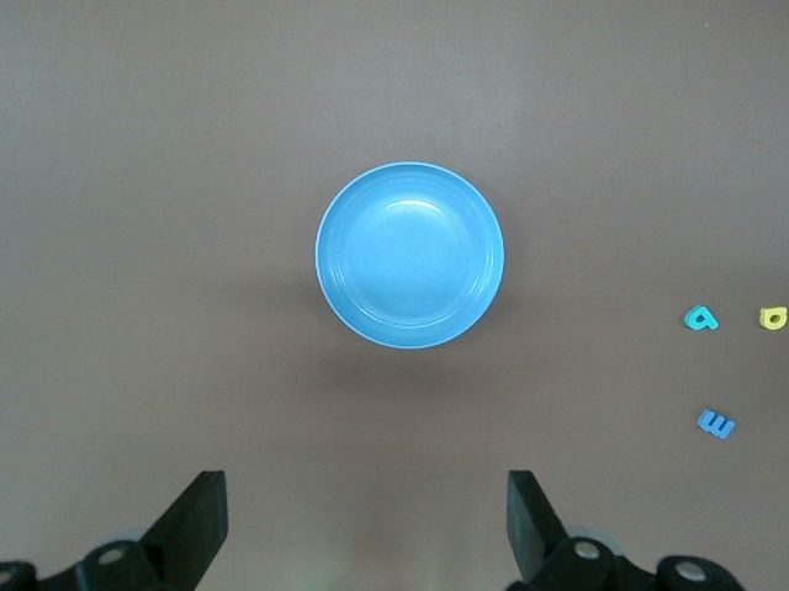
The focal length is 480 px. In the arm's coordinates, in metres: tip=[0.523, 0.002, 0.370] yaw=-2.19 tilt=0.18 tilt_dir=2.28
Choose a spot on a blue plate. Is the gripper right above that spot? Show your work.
Blue plate: at (409, 255)
Where the gripper would land: (402, 271)
Gap right in the picture ≈ 0.008 m
Gap up in the picture ≈ 0.017 m
Picture right, in the arm's axes = (cos(yaw), sin(yaw)) = (cos(-2.19), sin(-2.19)) = (-0.580, -0.814)
Picture up, in the arm's axes = (-sin(yaw), cos(yaw)) = (0.814, -0.580)
Move = gap right · picture right + gap up · picture up = 0.008 · (-0.580, -0.814) + 0.017 · (0.814, -0.580) = (0.009, -0.016) m
Target = tip + move = (0.523, 0.002) + (0.009, -0.016) = (0.532, -0.014) m
Distance to move = √(0.009² + (-0.016)²) = 0.018 m
Lined up (within 0.02 m)? 0.018 < 0.02, so yes
